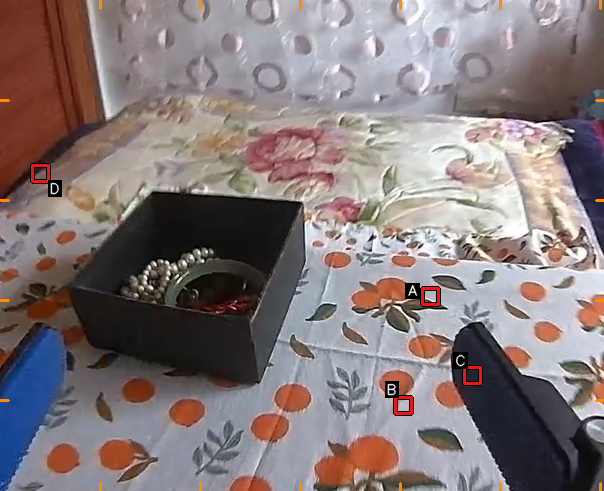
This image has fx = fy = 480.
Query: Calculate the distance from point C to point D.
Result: 114.1 cm
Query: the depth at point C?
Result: 10.3 cm
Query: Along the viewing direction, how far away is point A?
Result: 34.2 cm
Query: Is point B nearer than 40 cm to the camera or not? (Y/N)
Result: Y
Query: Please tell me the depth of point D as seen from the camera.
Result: 101.4 cm
